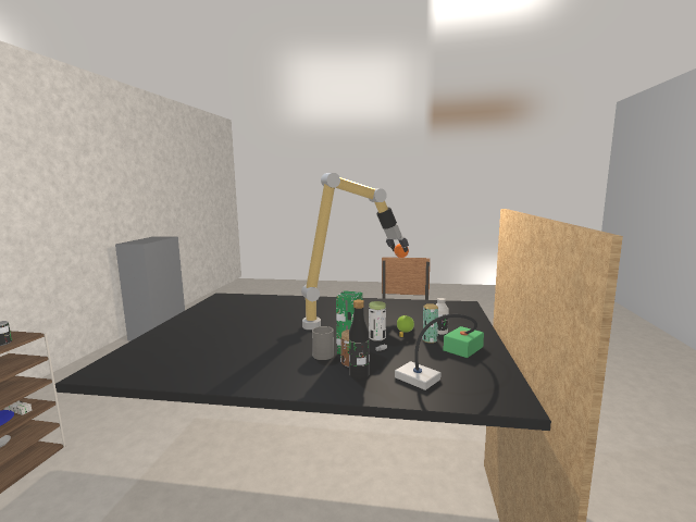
- Depth of the mug at 323,343 from the viewer, in cm?
- 125 cm
- Depth of the surface at 552,408 from the viewer, in cm?
- 112 cm
- Depth of the can at 427,317 from the viewer, in cm?
- 136 cm
- Depth of the bottle at 359,344 from the viewer, in cm?
- 111 cm
